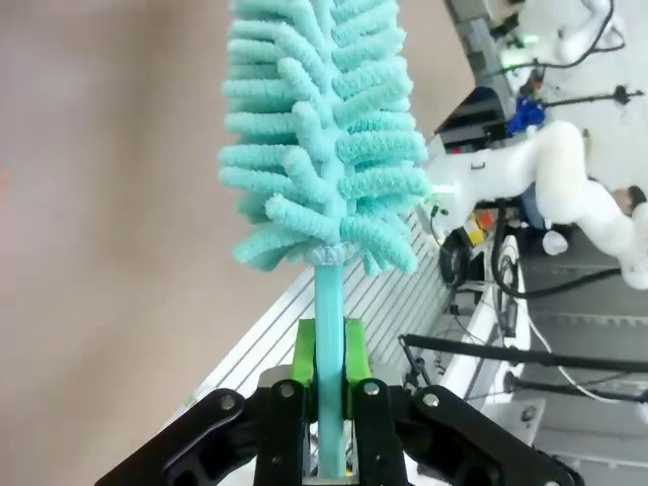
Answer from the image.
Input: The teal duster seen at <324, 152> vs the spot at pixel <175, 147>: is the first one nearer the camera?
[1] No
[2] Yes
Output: 2
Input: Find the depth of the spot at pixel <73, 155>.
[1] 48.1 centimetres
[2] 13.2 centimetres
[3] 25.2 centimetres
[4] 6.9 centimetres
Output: 3
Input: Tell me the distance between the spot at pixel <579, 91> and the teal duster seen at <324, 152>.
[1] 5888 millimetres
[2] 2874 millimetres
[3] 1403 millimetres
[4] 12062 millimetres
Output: 2
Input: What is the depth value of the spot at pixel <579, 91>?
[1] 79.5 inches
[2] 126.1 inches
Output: 1
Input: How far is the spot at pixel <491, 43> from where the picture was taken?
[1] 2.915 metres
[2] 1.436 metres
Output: 2
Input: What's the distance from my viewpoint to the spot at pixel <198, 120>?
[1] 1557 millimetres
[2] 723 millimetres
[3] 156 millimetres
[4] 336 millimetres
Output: 4
